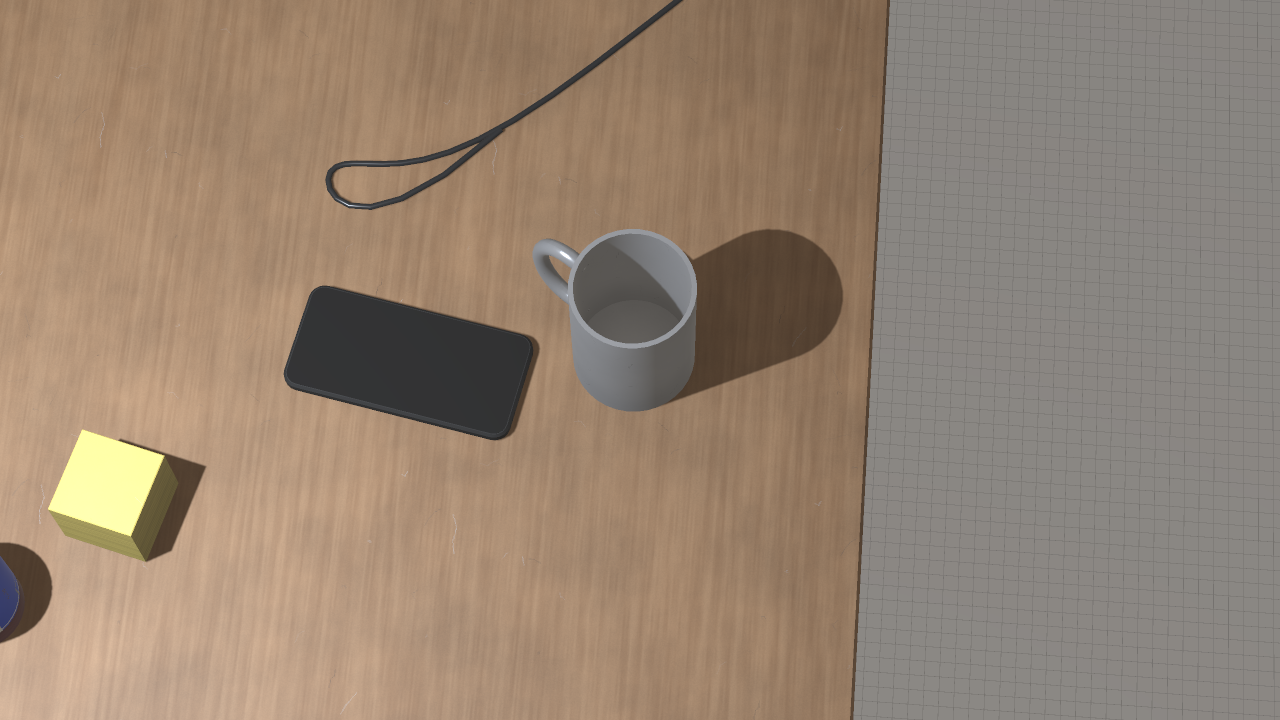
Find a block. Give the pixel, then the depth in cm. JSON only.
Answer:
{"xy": [113, 495], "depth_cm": 163.2}

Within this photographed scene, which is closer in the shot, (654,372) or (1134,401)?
(654,372)

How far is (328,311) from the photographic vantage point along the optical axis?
1720 mm

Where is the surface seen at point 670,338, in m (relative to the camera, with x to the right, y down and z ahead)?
(0.018, -0.012, 1.610)

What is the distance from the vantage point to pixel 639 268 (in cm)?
167.9

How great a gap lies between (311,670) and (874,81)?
51.7cm

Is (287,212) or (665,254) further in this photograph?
(287,212)

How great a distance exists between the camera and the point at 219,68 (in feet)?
5.873

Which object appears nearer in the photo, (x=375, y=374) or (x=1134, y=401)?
(x=375, y=374)

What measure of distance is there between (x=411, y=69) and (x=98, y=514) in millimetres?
362

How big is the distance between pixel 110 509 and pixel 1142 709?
40.35 inches

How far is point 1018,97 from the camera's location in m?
2.526

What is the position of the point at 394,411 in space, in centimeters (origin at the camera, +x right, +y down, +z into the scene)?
(-14.9, 3.1, 169.8)

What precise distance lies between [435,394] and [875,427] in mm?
785

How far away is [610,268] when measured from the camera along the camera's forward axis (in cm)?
167.3

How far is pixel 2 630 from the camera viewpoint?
1642 millimetres

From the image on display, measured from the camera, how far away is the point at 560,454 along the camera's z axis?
169.5 centimetres

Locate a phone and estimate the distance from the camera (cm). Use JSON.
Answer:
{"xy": [409, 362], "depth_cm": 170.8}

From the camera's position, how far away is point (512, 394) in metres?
1.700
